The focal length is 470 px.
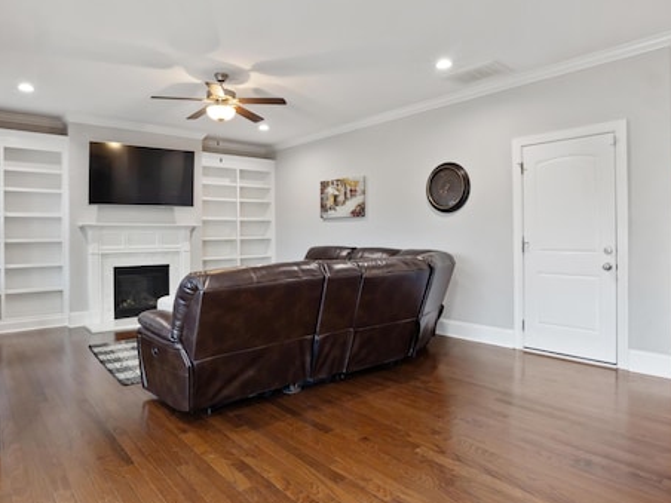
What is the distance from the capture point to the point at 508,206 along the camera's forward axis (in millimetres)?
4861

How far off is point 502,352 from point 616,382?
41.4 inches

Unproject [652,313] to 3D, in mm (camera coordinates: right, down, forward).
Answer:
(2569, 502, 3985)

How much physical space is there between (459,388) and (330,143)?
431 cm

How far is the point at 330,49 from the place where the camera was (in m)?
3.85

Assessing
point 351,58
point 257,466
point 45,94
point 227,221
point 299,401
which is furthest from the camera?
point 227,221

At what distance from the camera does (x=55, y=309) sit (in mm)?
5835

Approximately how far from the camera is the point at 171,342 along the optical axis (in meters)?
2.89

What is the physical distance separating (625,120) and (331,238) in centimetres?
390

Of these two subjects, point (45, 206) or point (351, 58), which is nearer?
point (351, 58)

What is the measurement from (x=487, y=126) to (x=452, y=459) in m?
3.60

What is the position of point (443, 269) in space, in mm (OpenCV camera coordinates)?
(978, 159, 4363)

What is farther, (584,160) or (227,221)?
(227,221)

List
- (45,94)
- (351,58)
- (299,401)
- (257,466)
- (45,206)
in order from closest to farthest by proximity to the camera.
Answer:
1. (257,466)
2. (299,401)
3. (351,58)
4. (45,94)
5. (45,206)

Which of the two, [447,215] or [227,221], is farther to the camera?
[227,221]

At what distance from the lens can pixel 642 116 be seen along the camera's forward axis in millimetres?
3975

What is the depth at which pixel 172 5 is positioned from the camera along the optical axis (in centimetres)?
300

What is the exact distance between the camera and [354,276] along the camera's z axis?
3.41 meters

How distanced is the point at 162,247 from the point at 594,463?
5.49 metres

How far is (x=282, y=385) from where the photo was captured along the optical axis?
3.30 metres

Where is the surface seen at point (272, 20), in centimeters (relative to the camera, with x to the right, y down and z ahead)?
(-46, -167, 327)

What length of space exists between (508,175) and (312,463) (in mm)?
3588

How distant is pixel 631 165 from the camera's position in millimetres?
4040
